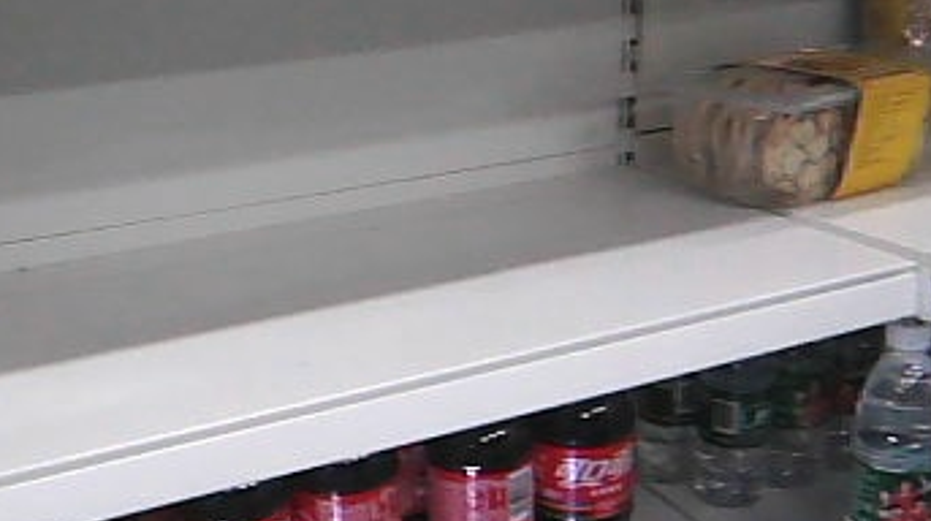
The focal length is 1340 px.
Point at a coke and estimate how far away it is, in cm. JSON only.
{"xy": [584, 440], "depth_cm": 95.9}
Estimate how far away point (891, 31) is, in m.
1.183
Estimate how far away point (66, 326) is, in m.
0.853
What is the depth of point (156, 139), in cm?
99.6
